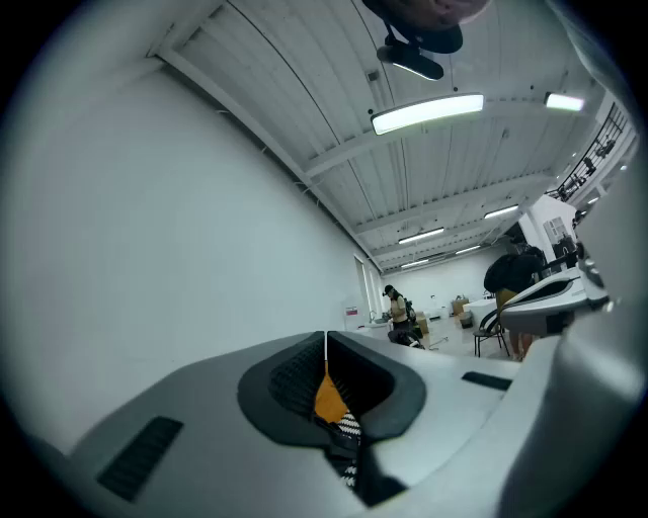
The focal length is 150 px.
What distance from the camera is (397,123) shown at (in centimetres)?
99.6

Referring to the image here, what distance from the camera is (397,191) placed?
2290mm

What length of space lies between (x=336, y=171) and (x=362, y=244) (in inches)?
83.83

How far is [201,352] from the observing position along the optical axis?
21.20 inches

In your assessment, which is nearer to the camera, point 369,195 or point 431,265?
point 369,195

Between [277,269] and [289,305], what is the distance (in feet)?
0.980

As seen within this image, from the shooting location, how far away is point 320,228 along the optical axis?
213.0 cm

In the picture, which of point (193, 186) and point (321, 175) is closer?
point (193, 186)

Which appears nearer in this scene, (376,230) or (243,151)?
(243,151)

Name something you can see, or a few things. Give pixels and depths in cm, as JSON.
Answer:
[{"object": "distant person", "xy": [395, 305], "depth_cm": 259.2}]

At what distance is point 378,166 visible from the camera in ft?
5.933

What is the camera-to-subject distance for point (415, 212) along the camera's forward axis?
267.0 centimetres

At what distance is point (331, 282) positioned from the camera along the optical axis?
6.487 feet

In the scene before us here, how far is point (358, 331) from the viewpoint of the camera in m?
1.789

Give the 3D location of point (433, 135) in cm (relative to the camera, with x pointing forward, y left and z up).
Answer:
(131.3, -132.9, 151.4)

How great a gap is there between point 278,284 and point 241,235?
0.460 m

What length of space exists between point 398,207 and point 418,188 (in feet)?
1.794

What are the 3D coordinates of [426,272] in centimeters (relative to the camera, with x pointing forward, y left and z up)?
(453.7, -340.1, -45.5)
